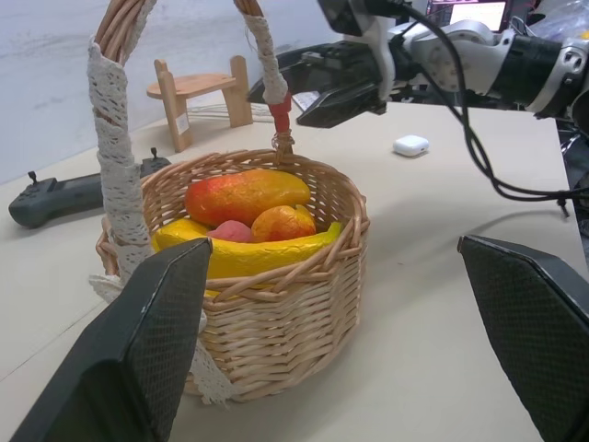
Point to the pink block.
This image doesn't seem to have a pink block in it.
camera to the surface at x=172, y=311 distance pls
2.9 inches.
